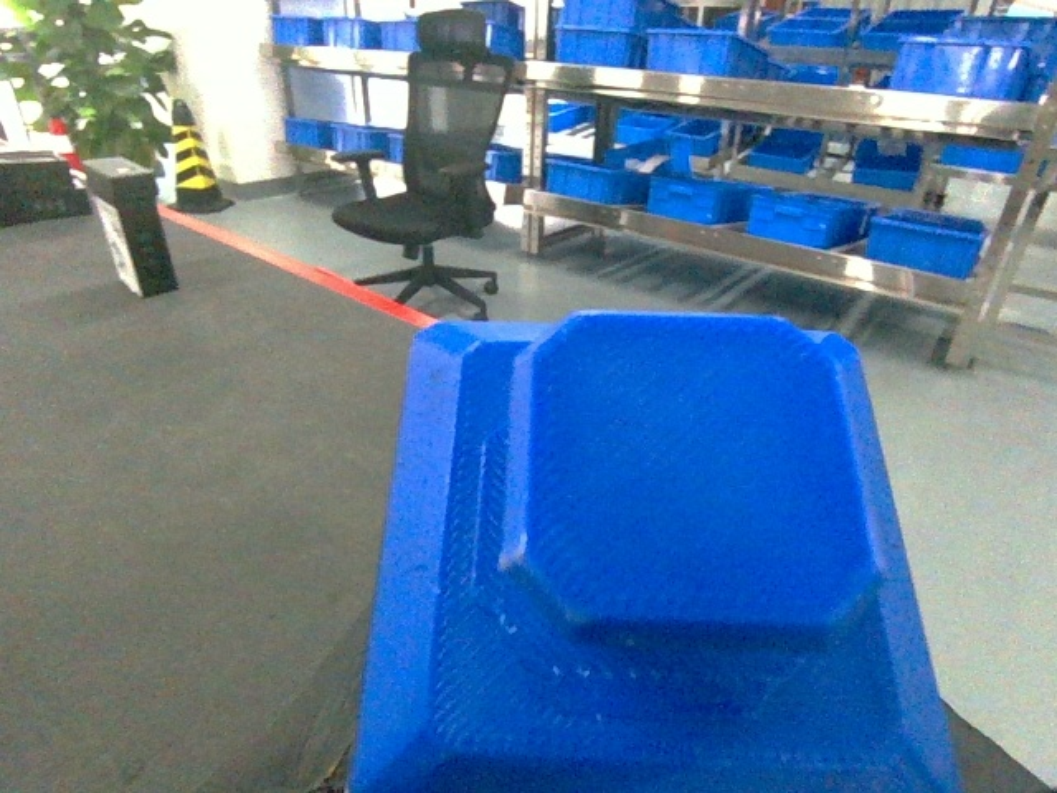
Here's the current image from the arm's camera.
What's the physical length of the black box at 134,223? Measure in cm. Just the number.
15.3
